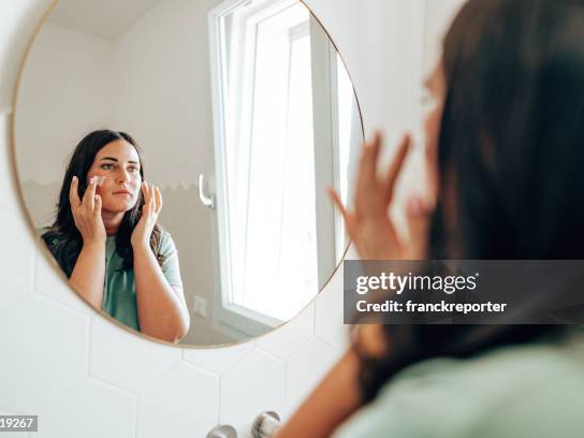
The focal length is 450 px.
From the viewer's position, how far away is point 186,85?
730 millimetres

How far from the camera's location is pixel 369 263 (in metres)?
0.98

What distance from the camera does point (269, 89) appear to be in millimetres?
845

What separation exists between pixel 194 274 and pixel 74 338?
0.20 m

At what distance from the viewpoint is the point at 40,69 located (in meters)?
0.60

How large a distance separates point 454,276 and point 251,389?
482mm

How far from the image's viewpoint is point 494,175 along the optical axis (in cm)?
70

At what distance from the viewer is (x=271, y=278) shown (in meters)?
0.86

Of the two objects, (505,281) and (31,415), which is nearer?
(31,415)

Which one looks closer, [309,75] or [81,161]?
[81,161]

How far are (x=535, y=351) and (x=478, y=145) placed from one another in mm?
318

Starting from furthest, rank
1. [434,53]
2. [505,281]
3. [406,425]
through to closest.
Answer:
[434,53] > [505,281] > [406,425]

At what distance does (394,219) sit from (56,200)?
72 cm

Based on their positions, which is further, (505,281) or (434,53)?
(434,53)

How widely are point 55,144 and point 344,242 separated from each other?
57 centimetres

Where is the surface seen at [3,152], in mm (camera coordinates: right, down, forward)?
(-382, -87, 589)

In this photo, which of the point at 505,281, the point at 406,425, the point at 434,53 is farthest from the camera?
the point at 434,53

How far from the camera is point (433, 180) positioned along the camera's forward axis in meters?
0.82

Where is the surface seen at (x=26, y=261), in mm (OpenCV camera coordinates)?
(-364, 58, 609)

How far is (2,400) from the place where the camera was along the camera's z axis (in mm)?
602

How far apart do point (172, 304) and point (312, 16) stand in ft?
2.01

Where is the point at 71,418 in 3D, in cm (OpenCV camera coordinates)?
(-32, 29, 65)

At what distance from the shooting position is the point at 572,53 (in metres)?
0.62
